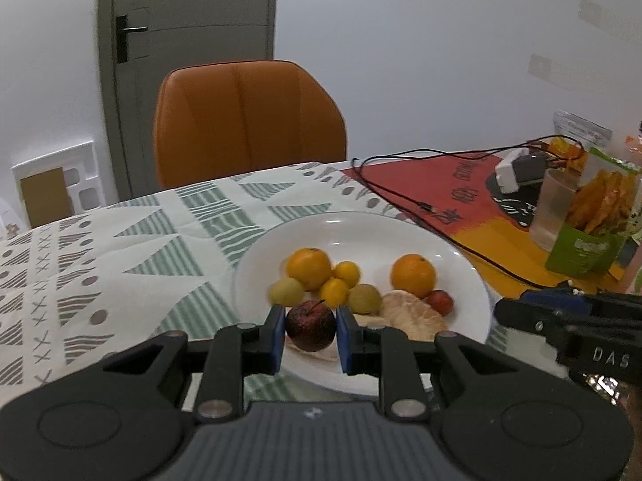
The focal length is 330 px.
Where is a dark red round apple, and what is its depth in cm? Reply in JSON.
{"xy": [309, 325], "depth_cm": 12.5}
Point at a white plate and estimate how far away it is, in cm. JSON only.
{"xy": [373, 241], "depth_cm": 32.0}
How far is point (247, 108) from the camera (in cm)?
72.3
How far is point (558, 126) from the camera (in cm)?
52.9
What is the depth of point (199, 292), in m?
0.272
